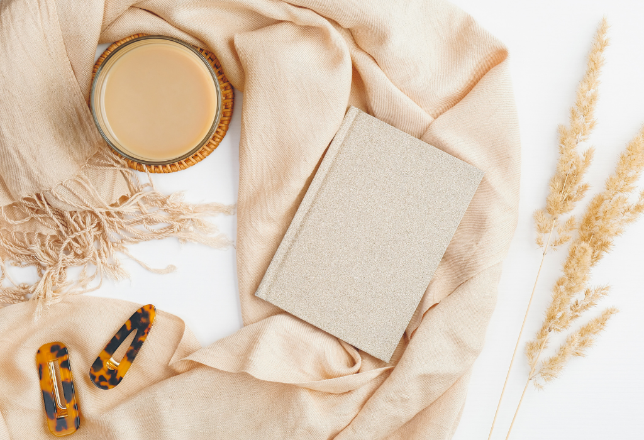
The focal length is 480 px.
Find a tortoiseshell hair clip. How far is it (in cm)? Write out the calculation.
Position in the image: (53, 386)
Endpoints: (49, 342), (65, 435)
Apparent size = √((65 − 49)² + (435 − 342)²) = 94 px
Real size ≈ 8.2 cm
Distance from the camera = focal length × real size / apparent size = 480 × 8.2 / 94 = 41.9 cm
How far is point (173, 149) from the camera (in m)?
0.38
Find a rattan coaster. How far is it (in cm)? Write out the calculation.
Position in the image: (217, 131)
Endpoints: (138, 33), (210, 153)
Apparent size = √((210 − 138)² + (153 − 33)²) = 140 px
Real size ≈ 11.8 cm
Distance from the camera = focal length × real size / apparent size = 480 × 11.8 / 140 = 40.5 cm
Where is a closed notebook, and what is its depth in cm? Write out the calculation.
Position in the image: (369, 234)
Endpoints: (322, 329), (417, 139)
Apparent size = √((417 − 322)² + (329 − 139)²) = 212 px
Real size ≈ 17.9 cm
Distance from the camera = focal length × real size / apparent size = 480 × 17.9 / 212 = 40.5 cm
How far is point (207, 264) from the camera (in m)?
0.44
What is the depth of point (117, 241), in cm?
43.1
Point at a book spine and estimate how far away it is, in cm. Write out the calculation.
Position in the image: (305, 204)
Endpoints: (259, 297), (355, 108)
Apparent size = √((355 − 259)² + (297 − 108)²) = 212 px
Real size ≈ 18.1 cm
Distance from the camera = focal length × real size / apparent size = 480 × 18.1 / 212 = 41.0 cm
